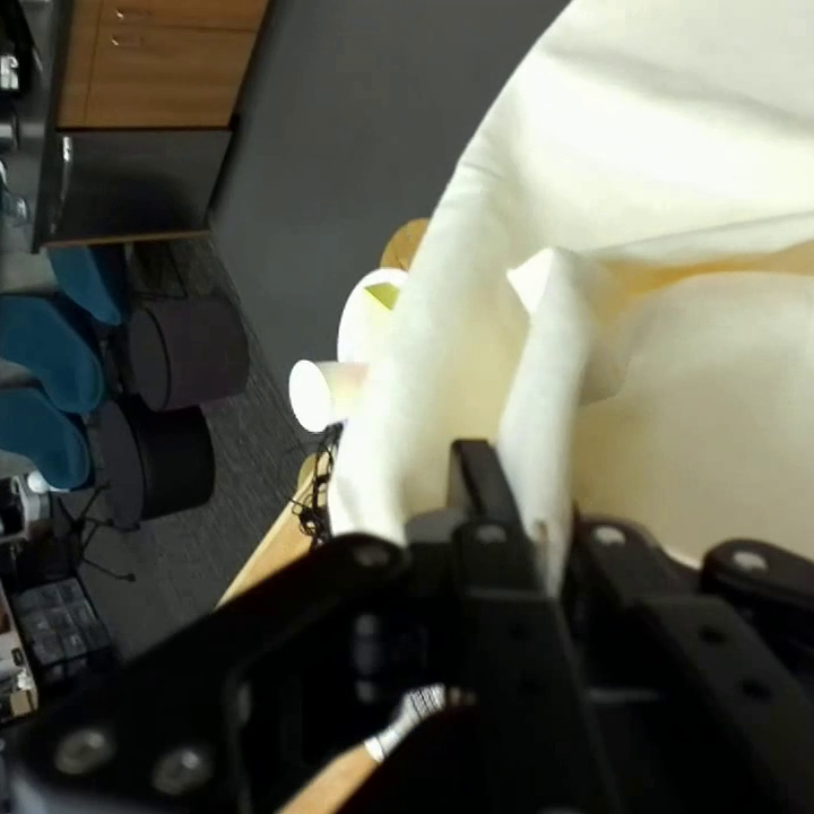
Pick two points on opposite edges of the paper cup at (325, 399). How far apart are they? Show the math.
Physical size ≈ 7.5 cm
Edge pixels: (323, 429), (328, 361)
Apparent size = √((328 - 323)² + (429 - 361)²) = 68 px
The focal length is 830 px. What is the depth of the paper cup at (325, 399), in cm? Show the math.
Depth = focal length × physical size / apparent size = 830 × 7.5 / 68 = 91.5 cm
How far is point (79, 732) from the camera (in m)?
0.084
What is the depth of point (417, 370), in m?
0.185
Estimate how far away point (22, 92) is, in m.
3.586
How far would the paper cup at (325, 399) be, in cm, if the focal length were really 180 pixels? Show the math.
Depth = focal length × physical size / apparent size = 180 × 7.5 / 68 = 19.9 cm
